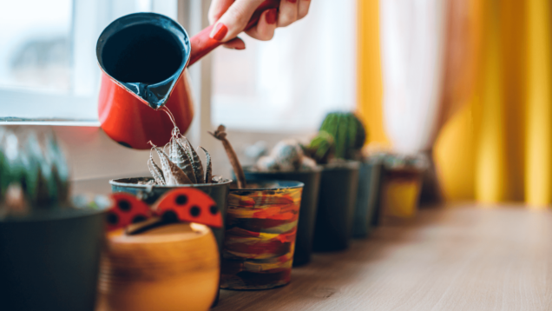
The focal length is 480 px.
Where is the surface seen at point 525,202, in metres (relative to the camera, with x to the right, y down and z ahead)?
(0.98, 0.19, 1.89)

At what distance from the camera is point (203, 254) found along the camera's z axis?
15.5 inches

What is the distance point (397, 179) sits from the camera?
4.17 feet

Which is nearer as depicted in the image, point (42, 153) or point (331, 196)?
point (42, 153)

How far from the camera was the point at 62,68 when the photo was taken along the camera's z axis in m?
0.75

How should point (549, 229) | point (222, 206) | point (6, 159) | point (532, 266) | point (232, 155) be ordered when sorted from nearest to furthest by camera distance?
point (6, 159), point (222, 206), point (232, 155), point (532, 266), point (549, 229)

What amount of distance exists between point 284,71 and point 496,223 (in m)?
0.78

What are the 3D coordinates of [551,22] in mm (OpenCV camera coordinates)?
(1013, -490, 1787)

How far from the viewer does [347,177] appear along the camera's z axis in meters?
0.81

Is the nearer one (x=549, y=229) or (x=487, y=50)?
(x=549, y=229)

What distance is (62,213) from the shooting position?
32 centimetres

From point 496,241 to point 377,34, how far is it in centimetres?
120

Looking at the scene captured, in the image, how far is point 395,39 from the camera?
65.0 inches

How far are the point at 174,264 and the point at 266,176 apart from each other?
31 cm

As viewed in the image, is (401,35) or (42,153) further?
(401,35)

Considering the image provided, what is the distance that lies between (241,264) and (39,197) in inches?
11.6

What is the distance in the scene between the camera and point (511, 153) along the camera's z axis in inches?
75.4

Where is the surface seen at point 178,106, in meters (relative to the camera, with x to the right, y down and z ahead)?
(-0.12, -0.06, 0.60)

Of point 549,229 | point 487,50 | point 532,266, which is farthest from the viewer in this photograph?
point 487,50

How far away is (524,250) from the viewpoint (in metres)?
0.85

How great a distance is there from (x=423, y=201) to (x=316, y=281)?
3.34 ft

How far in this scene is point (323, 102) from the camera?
1.74 metres

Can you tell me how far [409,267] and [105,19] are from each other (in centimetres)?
63
